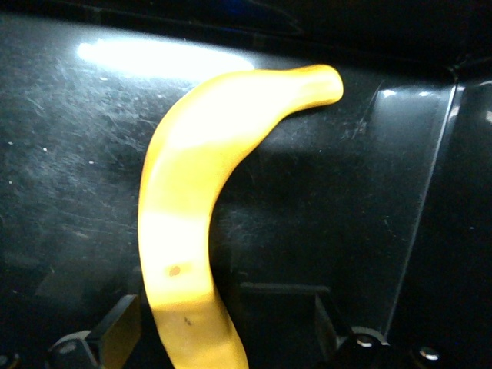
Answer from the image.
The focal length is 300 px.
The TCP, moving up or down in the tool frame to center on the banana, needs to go 9.4 cm up.
